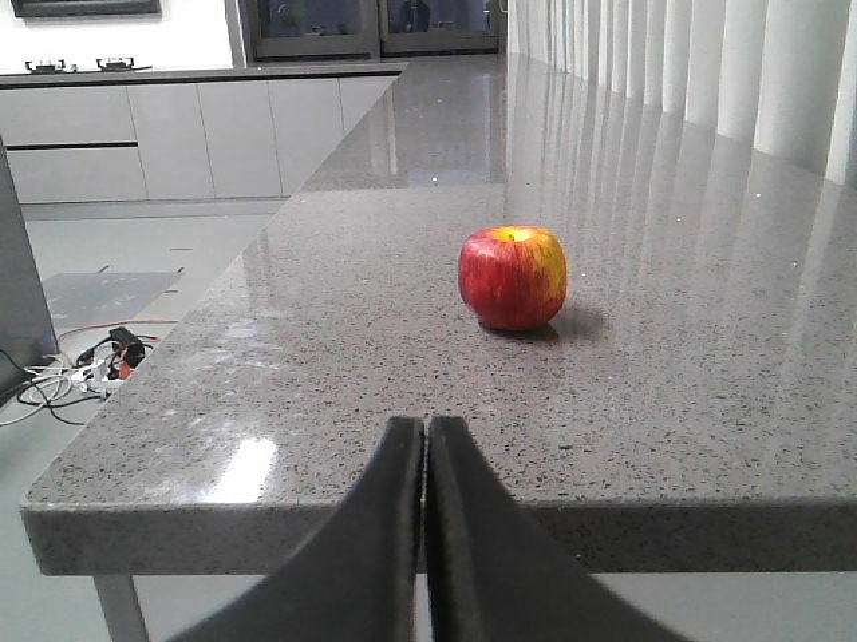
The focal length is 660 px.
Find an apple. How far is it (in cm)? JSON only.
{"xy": [513, 270], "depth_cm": 41.0}
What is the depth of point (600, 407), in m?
0.35
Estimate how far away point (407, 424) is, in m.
0.12
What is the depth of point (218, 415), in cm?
36.0
